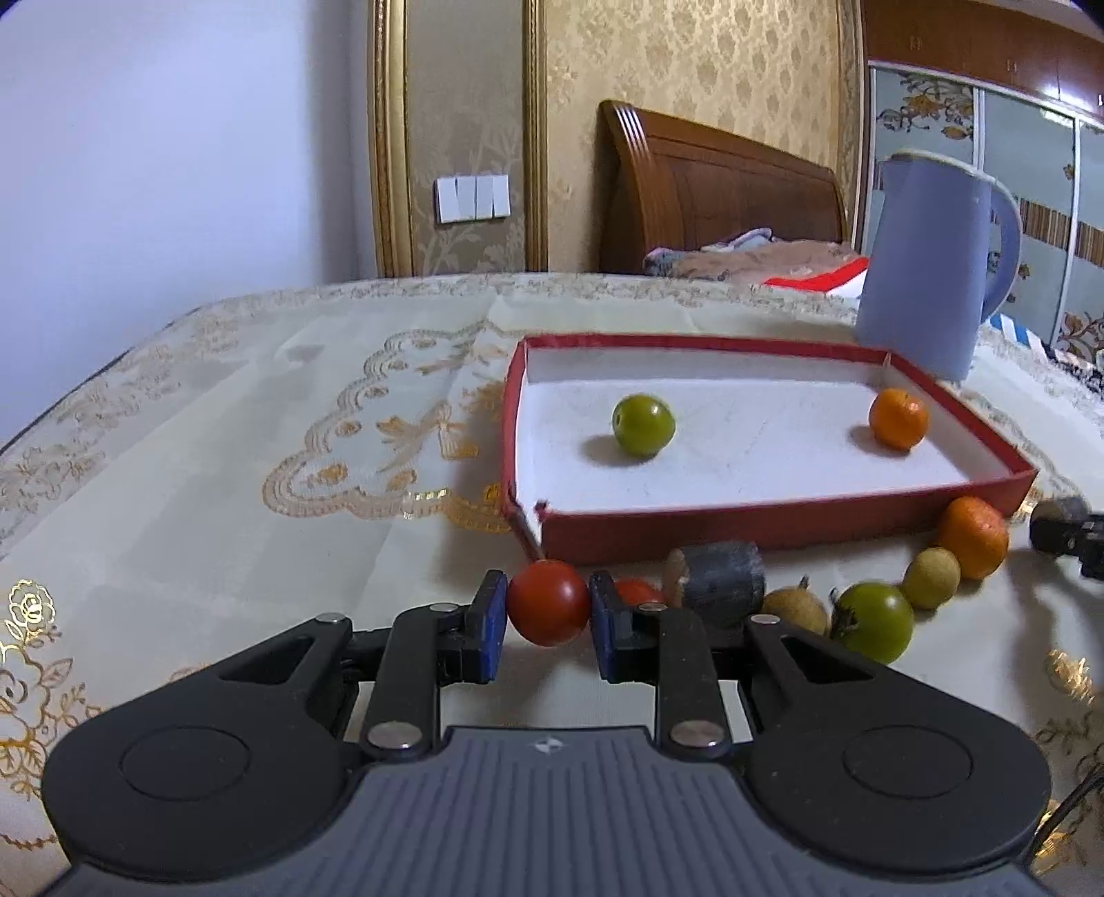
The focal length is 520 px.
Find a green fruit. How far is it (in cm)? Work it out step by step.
Location: (642, 419)
Edges: (619, 402), (664, 446)
Size in the image = sqrt((664 - 619)**2 + (446 - 402)**2) = 63 px
Actual size ~ 3.4 cm
Distance = focal length * actual size / size in the image = 520 * 3.4 / 63 = 28.1 cm
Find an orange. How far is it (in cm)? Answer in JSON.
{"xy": [898, 415], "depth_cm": 27.6}
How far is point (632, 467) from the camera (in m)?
0.28
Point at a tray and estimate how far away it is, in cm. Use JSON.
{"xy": [772, 459], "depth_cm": 28.2}
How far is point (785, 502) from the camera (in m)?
0.19
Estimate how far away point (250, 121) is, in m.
0.65
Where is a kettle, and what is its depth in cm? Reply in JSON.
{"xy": [925, 300], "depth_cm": 39.8}
